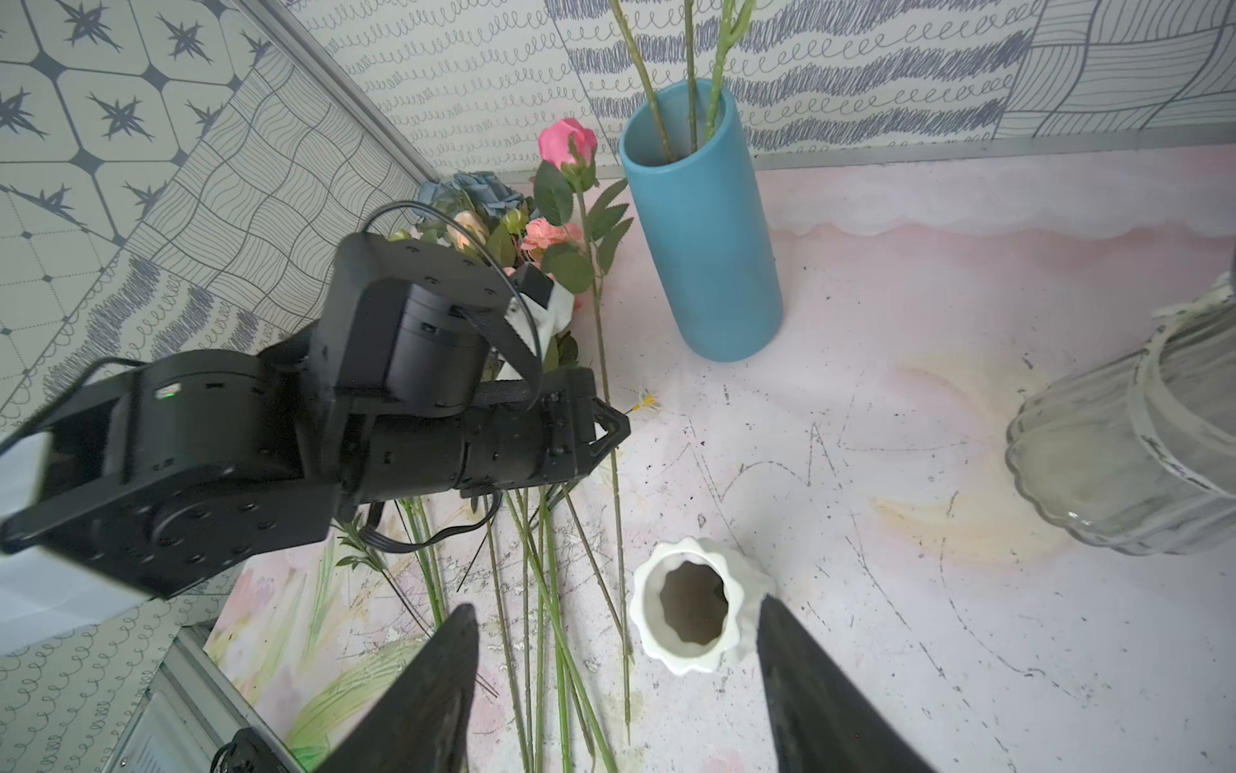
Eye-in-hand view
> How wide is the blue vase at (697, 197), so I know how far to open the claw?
7.8 centimetres
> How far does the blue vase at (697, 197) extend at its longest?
21.2 centimetres
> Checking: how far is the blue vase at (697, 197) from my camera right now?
25.5 centimetres
